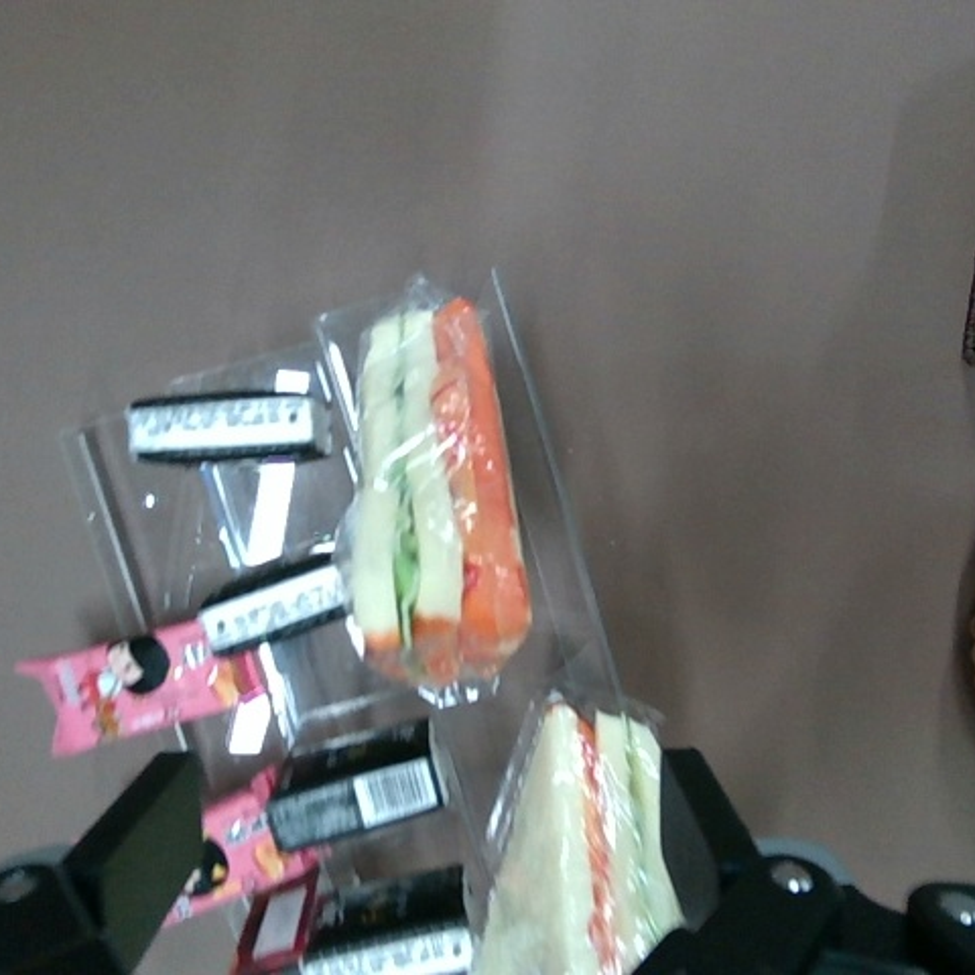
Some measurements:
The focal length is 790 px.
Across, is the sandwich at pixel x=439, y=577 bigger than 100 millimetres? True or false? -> False
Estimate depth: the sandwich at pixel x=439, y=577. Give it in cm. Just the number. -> 21.8
